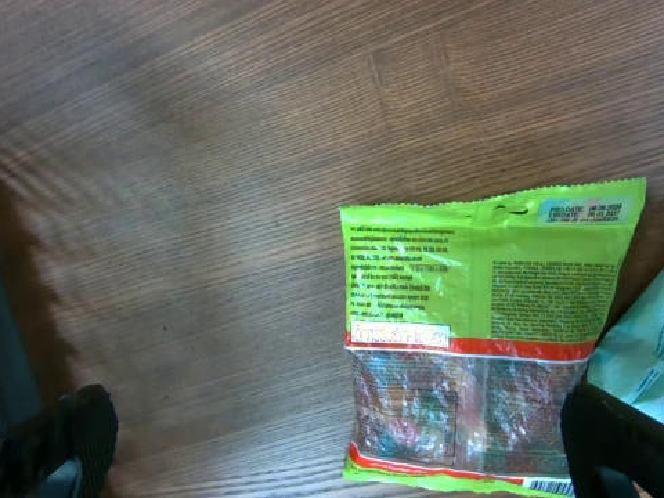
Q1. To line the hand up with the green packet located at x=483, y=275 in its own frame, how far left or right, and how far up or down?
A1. 70 millimetres right, then 36 millimetres down.

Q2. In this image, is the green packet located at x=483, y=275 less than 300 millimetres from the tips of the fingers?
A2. Yes.

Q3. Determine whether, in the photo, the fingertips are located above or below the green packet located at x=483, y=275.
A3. Below.

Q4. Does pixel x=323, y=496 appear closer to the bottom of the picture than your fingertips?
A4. Yes.

